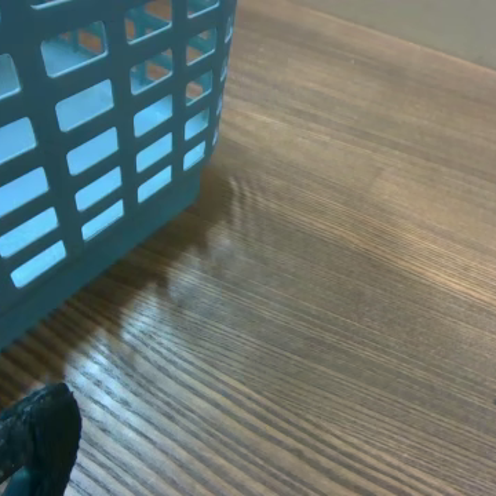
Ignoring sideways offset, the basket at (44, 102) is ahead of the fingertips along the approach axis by 89 millimetres.
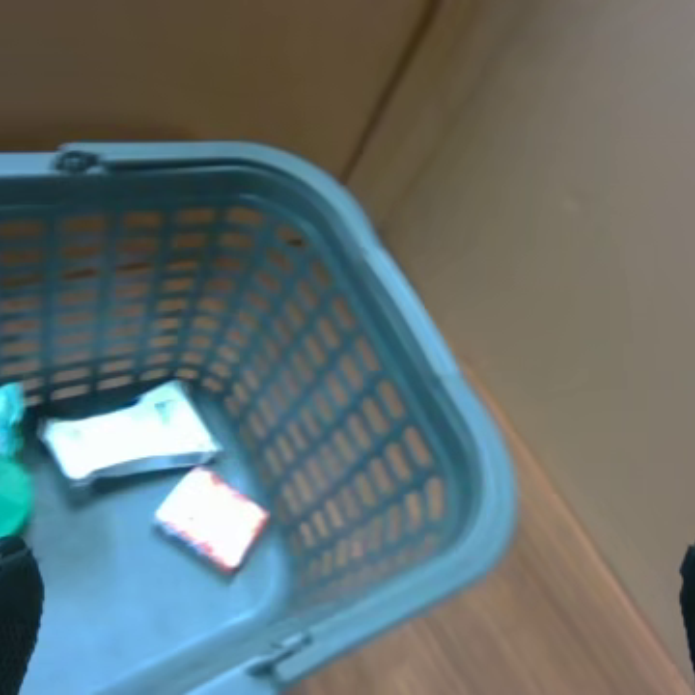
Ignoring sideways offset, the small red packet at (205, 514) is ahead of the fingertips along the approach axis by 315 millimetres.
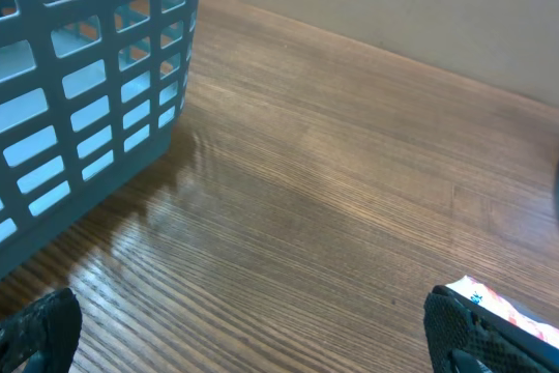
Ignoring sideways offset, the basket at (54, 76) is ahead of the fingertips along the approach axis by 88 millimetres.
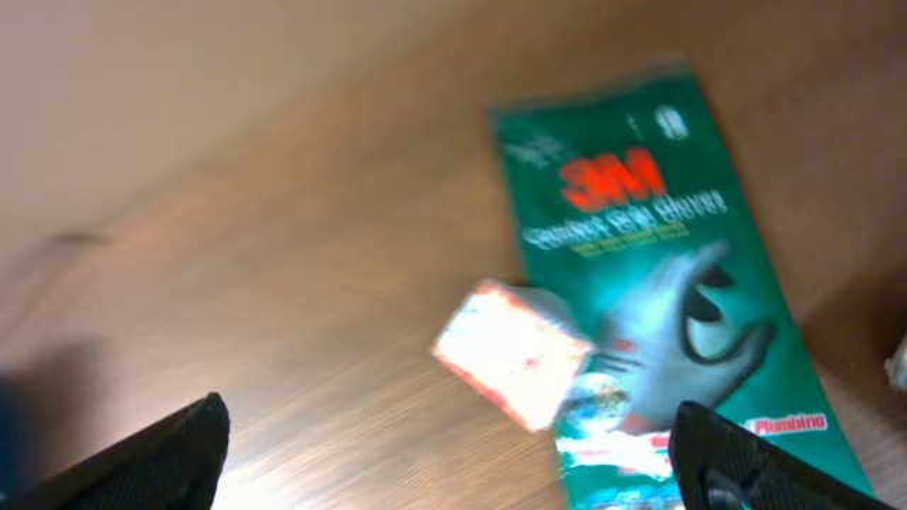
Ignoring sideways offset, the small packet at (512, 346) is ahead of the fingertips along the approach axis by 153 millimetres.
